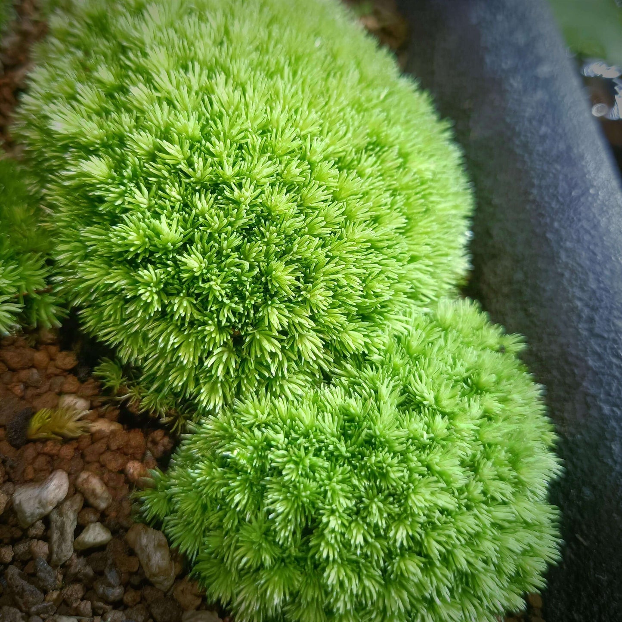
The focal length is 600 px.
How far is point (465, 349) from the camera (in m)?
0.10
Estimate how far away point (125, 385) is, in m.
0.10
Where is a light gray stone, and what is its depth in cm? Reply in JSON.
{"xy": [64, 529], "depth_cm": 9.0}
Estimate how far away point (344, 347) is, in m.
0.10
